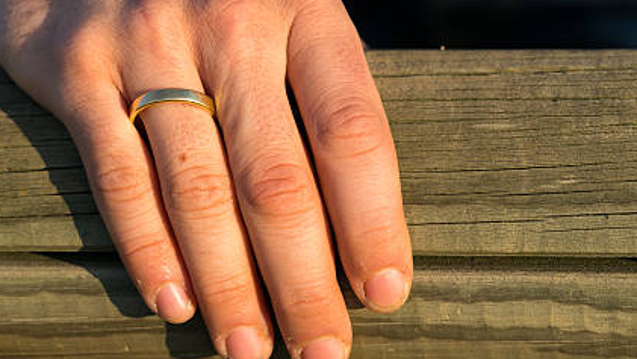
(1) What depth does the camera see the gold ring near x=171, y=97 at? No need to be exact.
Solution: 38 centimetres.
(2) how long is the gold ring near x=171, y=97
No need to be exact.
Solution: 2 centimetres.
